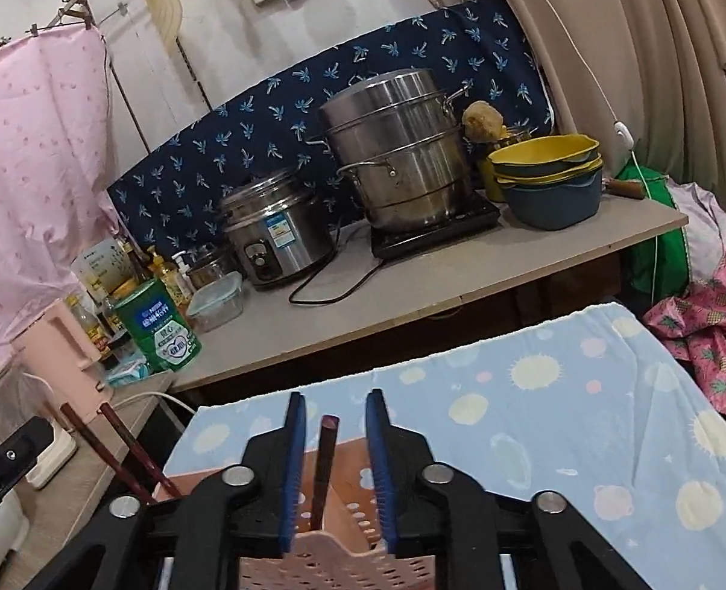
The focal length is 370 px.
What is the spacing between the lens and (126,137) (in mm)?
1077

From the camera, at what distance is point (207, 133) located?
99.5 centimetres

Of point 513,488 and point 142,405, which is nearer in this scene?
point 513,488

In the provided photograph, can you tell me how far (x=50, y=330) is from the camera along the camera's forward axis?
1.791 feet

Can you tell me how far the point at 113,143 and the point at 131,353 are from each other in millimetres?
834

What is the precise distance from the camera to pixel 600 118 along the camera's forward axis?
2.599ft

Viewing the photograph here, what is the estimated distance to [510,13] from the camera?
778 mm

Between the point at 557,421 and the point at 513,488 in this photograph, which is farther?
the point at 557,421

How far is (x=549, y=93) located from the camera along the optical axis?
2.706 feet

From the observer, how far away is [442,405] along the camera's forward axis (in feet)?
1.341

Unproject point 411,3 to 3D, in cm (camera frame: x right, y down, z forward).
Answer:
(17.5, -92.7, 92.0)

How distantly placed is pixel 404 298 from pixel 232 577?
59.0 cm

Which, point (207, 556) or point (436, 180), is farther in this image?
point (436, 180)

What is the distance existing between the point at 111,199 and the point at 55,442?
2.994 feet

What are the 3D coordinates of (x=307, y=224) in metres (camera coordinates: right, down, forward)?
(-0.132, -0.171, 0.889)

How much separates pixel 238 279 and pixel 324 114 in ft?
1.465

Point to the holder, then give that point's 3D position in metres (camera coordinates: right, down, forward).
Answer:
[337,576], at (-0.013, 0.182, 0.192)

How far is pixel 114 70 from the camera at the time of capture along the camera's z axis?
3.146 ft

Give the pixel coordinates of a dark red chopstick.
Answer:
[325,467]
